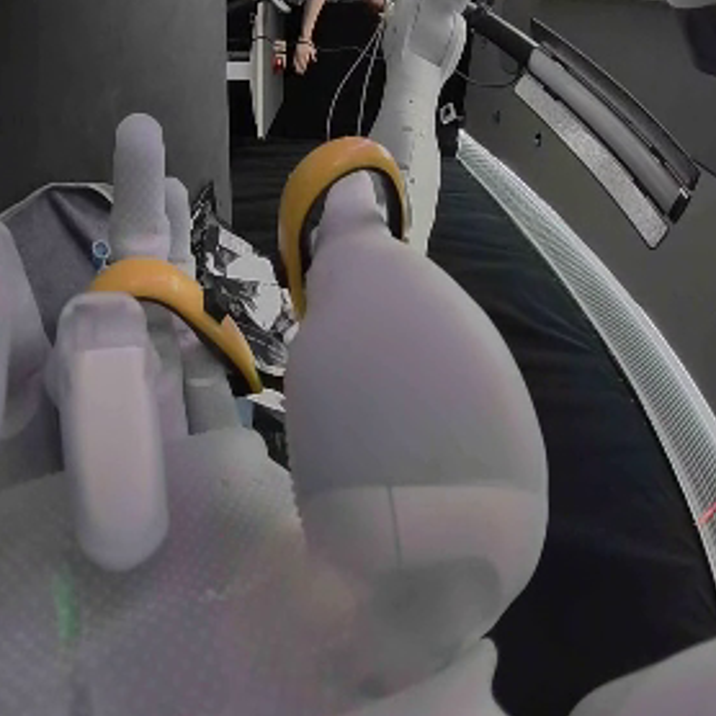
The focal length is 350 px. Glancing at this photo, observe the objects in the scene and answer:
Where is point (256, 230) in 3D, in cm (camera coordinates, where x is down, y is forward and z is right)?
(-51.6, 164.4, -50.6)

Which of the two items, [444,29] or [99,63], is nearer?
[99,63]

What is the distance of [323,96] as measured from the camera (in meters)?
2.53

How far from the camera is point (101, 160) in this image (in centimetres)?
25.0

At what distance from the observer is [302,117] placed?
2616mm

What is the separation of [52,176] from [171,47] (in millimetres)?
282

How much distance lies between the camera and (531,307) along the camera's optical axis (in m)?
1.65

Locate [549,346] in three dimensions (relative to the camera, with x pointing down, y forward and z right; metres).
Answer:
(-0.009, 1.491, 0.861)

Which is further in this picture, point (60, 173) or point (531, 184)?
point (531, 184)

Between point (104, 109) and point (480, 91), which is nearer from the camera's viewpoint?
point (104, 109)

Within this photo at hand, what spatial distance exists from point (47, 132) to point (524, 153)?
247.0 centimetres

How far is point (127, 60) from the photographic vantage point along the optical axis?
25.6 centimetres

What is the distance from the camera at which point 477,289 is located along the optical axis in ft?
5.44

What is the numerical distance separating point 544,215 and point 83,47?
2235 millimetres

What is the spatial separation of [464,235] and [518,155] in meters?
0.68

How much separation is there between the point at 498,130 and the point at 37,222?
2.74 m

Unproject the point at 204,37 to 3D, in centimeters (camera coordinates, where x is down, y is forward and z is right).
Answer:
(-45.6, 45.5, -24.9)

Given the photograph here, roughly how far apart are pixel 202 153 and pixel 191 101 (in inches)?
3.79

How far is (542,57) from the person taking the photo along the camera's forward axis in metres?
0.54

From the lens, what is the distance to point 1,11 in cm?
9.1

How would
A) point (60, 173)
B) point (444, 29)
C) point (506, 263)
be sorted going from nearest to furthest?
point (60, 173) < point (444, 29) < point (506, 263)

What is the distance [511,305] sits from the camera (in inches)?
64.17

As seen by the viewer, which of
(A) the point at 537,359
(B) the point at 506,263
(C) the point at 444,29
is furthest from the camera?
(B) the point at 506,263
